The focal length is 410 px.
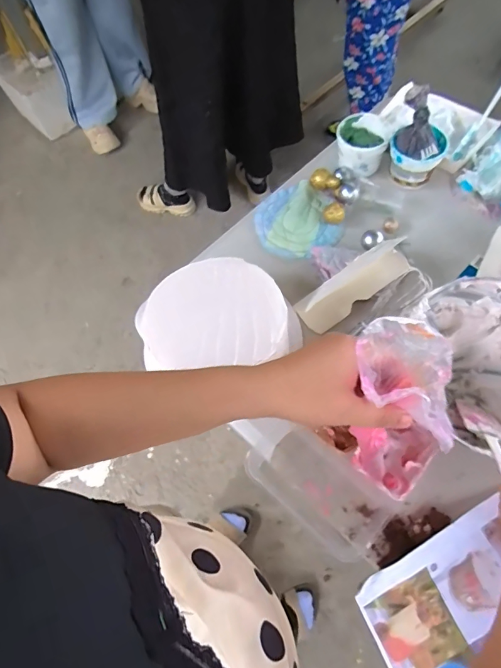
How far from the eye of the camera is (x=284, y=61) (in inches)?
49.59

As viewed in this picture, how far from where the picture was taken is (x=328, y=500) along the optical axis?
53.8 cm

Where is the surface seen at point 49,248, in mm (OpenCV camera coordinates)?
(-845, -358, 1743)

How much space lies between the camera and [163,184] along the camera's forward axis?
1.630 m

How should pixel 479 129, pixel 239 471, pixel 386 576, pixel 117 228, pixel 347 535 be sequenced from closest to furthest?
1. pixel 386 576
2. pixel 347 535
3. pixel 479 129
4. pixel 239 471
5. pixel 117 228

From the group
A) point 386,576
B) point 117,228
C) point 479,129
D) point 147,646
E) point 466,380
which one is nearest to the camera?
point 147,646

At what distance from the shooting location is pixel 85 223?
67.55 inches

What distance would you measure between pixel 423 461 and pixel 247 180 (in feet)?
4.667

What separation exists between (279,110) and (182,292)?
1167mm

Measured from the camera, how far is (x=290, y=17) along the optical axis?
116.0 cm

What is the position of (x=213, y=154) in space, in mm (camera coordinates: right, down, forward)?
(-123, -591, 1365)

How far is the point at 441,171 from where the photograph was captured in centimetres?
76.3

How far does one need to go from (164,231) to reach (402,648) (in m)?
1.588

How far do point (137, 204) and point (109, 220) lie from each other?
0.134 metres

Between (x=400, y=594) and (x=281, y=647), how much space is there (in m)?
0.233

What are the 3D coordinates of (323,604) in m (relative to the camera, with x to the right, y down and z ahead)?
(0.193, 0.715, 1.092)

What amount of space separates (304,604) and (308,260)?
91.9 centimetres

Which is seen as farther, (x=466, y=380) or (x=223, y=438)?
(x=223, y=438)

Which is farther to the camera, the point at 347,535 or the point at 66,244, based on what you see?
the point at 66,244

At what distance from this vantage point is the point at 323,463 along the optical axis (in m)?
0.543

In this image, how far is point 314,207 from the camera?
745 mm

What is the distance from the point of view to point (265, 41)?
114.1 centimetres

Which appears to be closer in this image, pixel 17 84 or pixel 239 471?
pixel 239 471
